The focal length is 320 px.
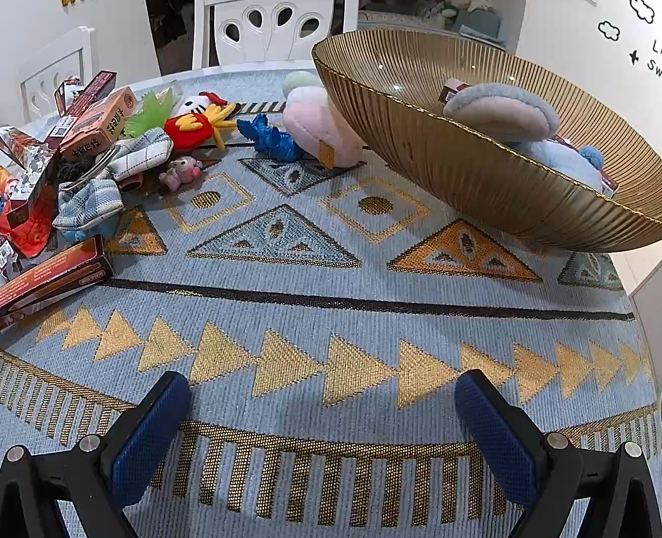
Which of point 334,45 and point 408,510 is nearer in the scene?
point 408,510

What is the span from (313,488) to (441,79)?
12.66 inches

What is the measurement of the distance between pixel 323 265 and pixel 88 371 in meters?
0.126

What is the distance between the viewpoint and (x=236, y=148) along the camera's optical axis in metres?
0.207

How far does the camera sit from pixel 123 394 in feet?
0.341

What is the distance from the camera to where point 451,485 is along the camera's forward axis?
8.7 centimetres

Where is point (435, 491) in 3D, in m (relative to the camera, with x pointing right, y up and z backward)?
(0.038, -0.078, -0.086)

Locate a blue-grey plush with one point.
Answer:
(501, 112)

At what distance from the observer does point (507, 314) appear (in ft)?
0.436

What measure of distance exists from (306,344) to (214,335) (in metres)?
0.039

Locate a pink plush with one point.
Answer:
[317,125]

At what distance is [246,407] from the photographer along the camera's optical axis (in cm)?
10.6

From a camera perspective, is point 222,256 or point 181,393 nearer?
point 181,393

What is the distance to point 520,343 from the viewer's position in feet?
0.405

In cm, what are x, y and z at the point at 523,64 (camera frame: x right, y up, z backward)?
(20.1, 21.4, -22.7)

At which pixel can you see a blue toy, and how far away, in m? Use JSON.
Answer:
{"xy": [271, 136], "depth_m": 0.184}

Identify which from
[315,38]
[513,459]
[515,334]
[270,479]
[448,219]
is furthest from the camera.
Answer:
[315,38]

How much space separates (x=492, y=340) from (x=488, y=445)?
5.6cm

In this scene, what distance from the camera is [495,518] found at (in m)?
0.075

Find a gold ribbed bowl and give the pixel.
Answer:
(471,162)

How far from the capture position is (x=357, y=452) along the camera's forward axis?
97 mm

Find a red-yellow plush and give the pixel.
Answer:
(196,123)
